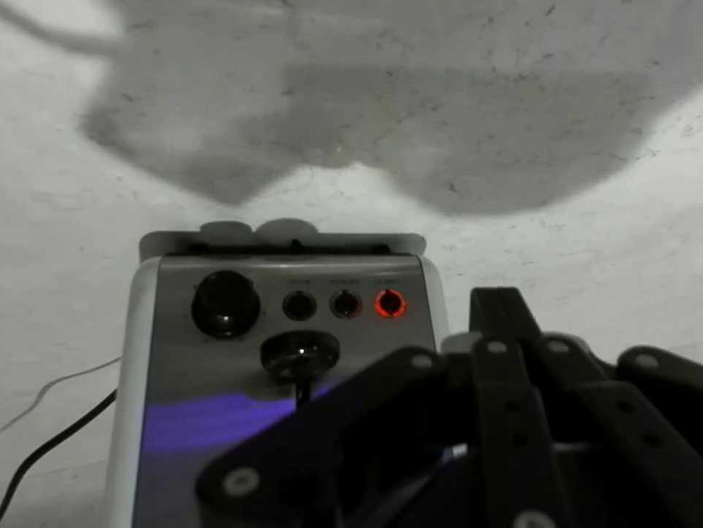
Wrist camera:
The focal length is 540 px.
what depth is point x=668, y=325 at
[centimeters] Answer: Approx. 47.1 cm
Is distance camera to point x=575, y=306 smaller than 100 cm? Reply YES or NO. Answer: YES
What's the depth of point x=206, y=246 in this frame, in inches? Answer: Approx. 12.0 in
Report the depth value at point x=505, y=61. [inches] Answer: Approx. 8.0 in
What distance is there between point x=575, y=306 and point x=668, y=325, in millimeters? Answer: Approx. 123 mm
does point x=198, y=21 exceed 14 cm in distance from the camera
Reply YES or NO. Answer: YES
